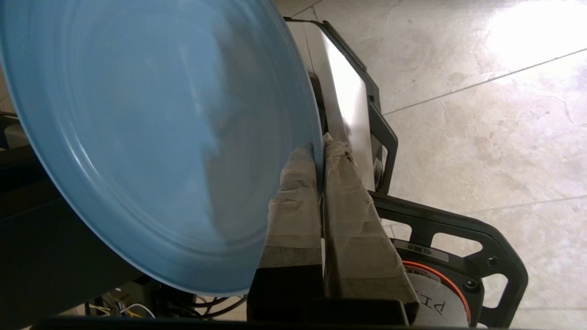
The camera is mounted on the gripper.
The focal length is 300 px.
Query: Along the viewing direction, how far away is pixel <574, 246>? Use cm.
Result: 78.4 cm
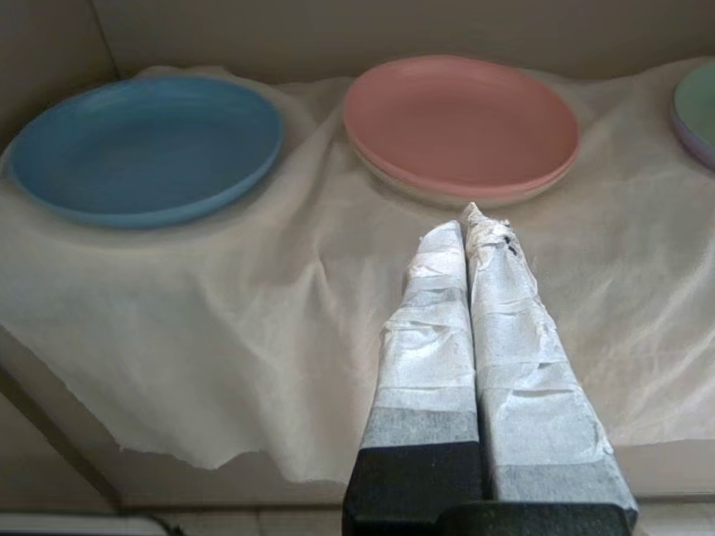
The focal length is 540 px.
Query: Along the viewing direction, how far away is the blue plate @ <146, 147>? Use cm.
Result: 46.2 cm
